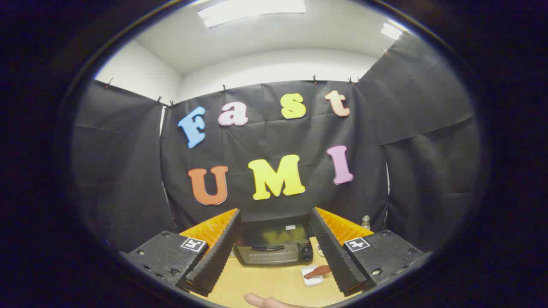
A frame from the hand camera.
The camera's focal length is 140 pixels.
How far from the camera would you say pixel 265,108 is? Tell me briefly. Depth: 98.2 cm.
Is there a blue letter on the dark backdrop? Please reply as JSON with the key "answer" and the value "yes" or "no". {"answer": "yes"}
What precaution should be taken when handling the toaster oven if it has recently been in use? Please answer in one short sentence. Allow it to cool, or wear heat-resistant gloves, before touching its hot surfaces.
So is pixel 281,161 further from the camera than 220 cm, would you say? nope
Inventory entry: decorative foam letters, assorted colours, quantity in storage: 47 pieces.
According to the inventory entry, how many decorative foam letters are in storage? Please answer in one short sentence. There are 47 pieces in storage.
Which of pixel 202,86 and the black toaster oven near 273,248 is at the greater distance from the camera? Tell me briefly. Pixel 202,86.
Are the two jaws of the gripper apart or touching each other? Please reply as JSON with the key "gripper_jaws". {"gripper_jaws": "apart"}
